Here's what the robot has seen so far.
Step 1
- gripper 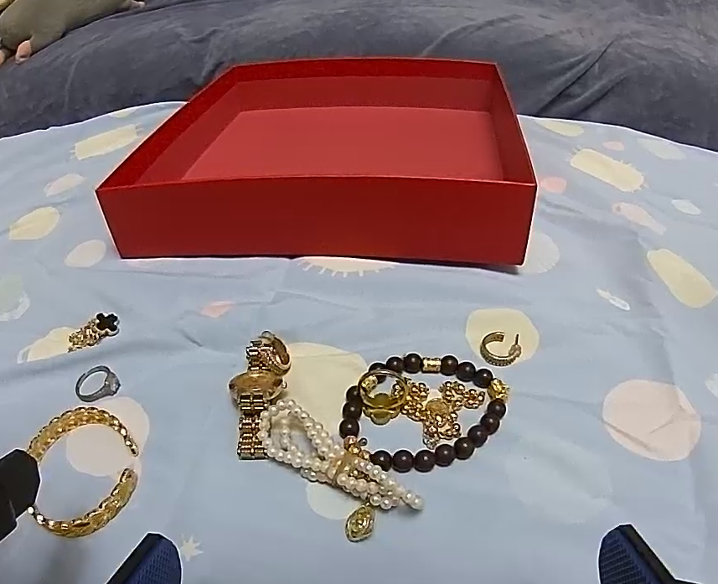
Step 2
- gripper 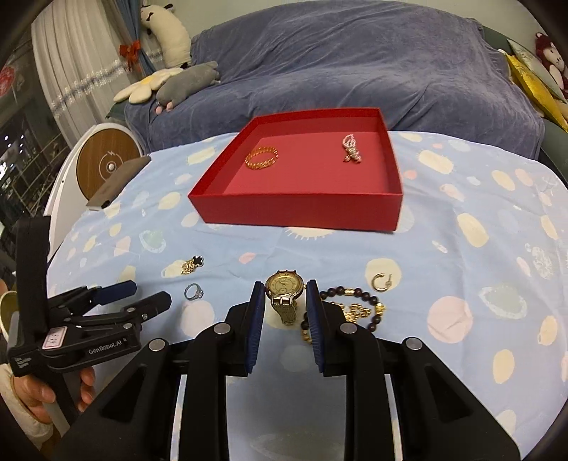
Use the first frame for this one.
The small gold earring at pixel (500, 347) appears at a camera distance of 22.9 cm.
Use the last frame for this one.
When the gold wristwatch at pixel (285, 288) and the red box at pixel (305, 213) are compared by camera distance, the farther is the red box.
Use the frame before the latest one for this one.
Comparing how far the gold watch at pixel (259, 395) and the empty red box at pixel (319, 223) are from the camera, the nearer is the gold watch.
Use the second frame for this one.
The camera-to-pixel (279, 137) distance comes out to 40.0 cm.
